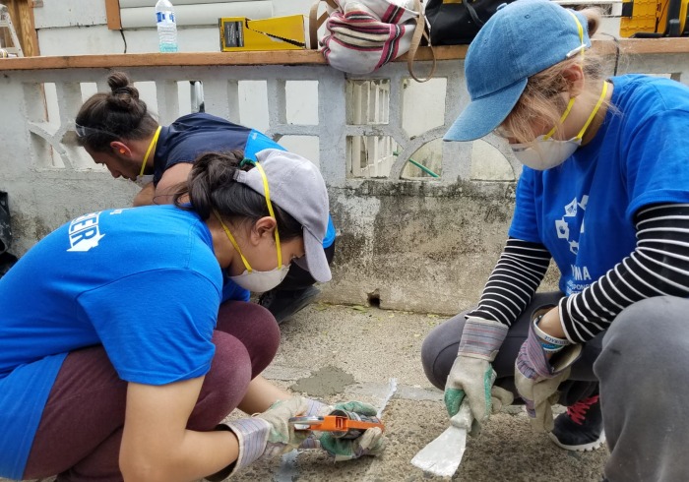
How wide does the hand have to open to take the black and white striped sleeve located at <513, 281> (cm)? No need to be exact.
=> 9 centimetres
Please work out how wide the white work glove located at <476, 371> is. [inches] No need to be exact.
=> 5 inches
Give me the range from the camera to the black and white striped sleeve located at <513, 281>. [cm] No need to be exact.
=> 157 centimetres
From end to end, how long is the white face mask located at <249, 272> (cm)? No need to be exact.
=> 22 centimetres
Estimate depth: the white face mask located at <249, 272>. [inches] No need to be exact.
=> 55 inches
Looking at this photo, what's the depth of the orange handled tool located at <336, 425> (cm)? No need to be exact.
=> 149 centimetres
